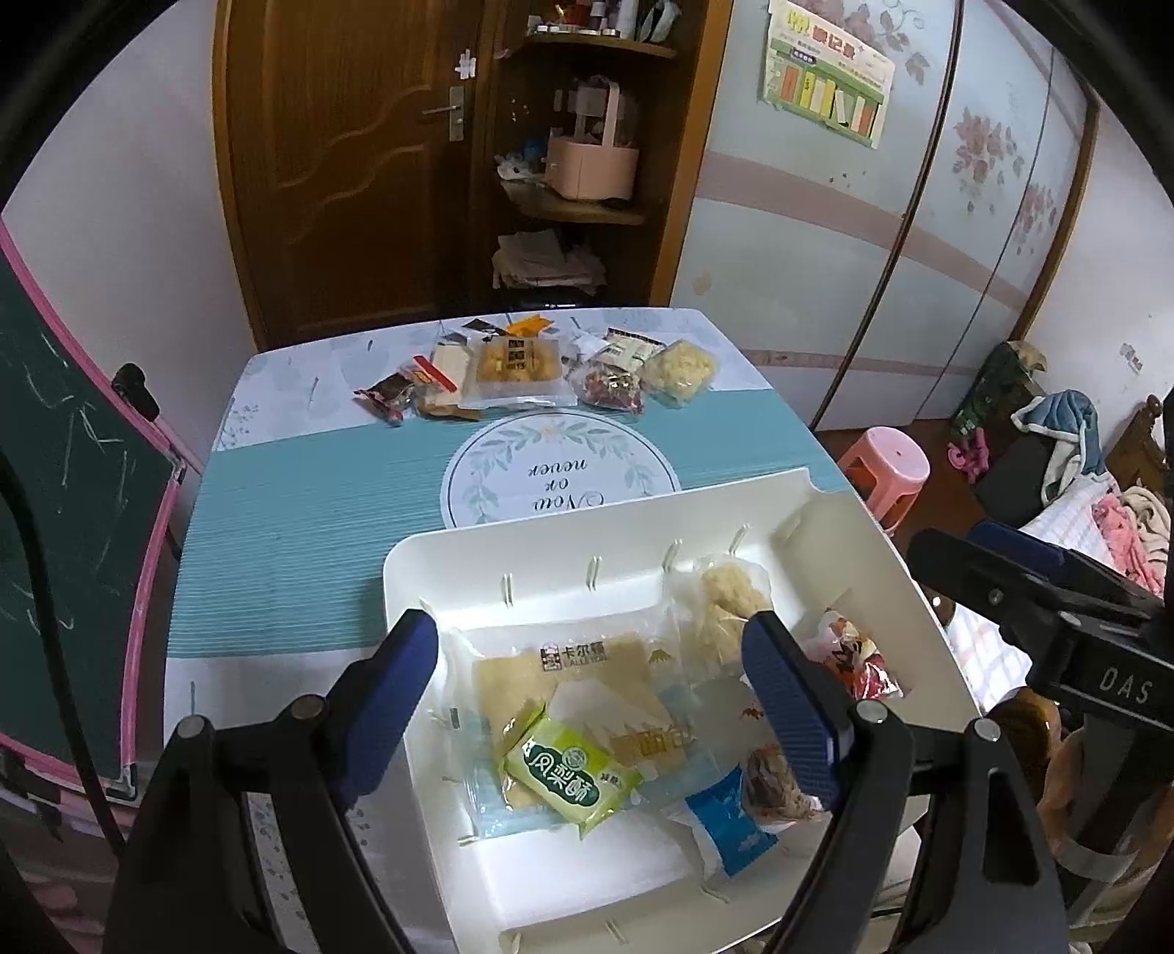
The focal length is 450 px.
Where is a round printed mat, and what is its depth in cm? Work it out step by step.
Location: (558, 469)
Edge pixels: (443, 481), (651, 443)
Size in the image = sqrt((651 - 443)**2 + (481 - 443)**2) = 211 px
Actual size ~ 19.4 cm
Distance from the camera = focal length * actual size / size in the image = 450 * 19.4 / 211 = 41.4 cm
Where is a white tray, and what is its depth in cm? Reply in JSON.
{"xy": [558, 558], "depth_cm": 28.1}
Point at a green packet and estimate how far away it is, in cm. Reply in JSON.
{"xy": [569, 773], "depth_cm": 20.0}
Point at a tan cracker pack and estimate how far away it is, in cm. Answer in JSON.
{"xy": [579, 675], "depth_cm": 24.7}
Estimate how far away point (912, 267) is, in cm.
103.1
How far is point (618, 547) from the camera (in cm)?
29.3
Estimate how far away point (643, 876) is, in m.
0.192
